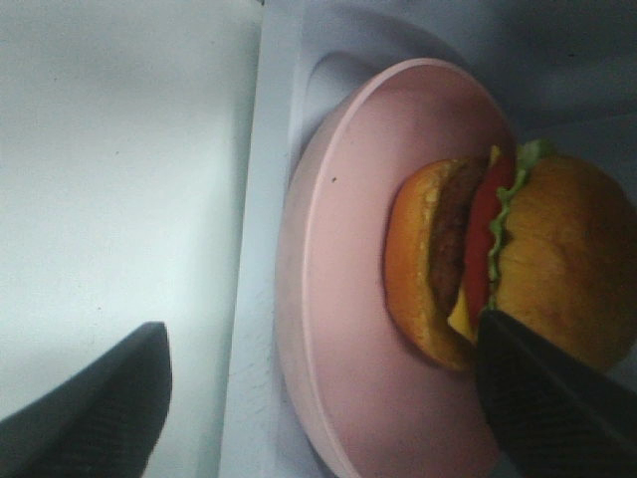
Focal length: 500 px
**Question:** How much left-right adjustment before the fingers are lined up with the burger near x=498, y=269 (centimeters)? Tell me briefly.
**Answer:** 7.6 cm to the right to line up with the burger near x=498, y=269.

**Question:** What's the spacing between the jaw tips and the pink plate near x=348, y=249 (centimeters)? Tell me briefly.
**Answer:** It's 11.5 cm.

